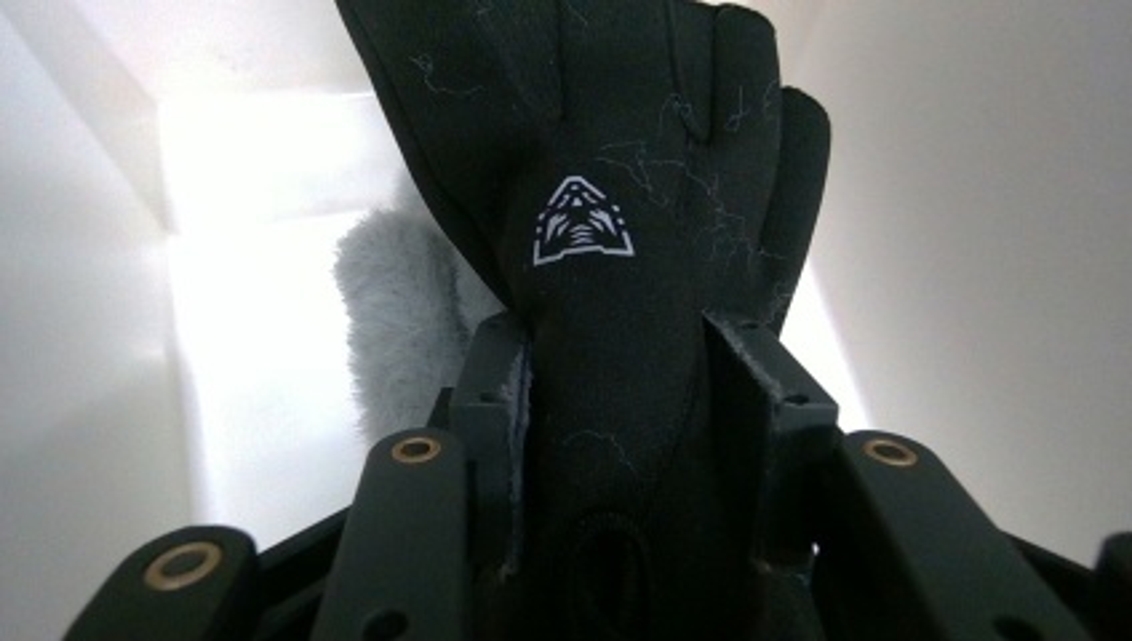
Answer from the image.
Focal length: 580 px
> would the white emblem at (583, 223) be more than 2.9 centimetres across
no
